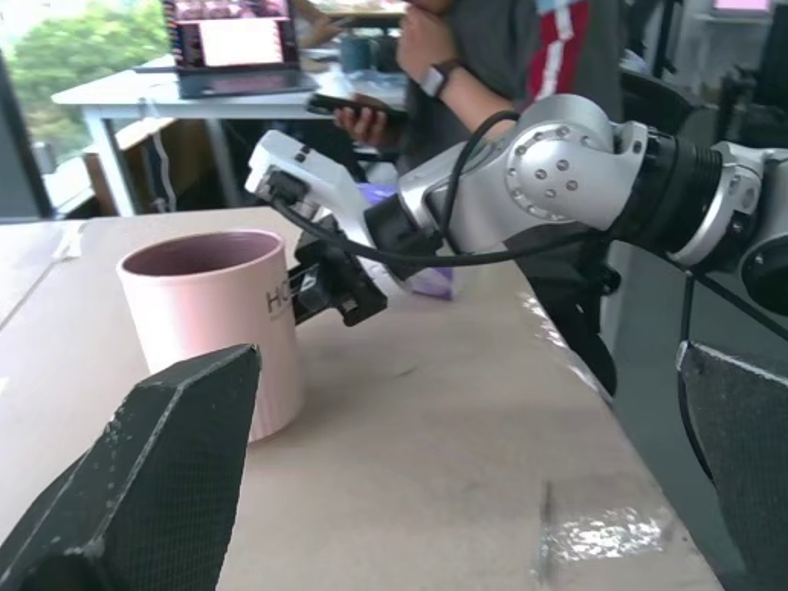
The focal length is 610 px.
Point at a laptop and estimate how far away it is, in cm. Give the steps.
Position in the image: (231, 28)
Edges: (170, 41), (295, 33)
Apparent size = sqrt((295 - 170)**2 + (41 - 33)**2) = 125 px
Physical size ~ 23.4 cm
Depth = focal length * physical size / apparent size = 610 * 23.4 / 125 = 114.2 cm
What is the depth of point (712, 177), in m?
0.31
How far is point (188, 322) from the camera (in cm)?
29.8
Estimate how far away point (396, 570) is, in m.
0.26
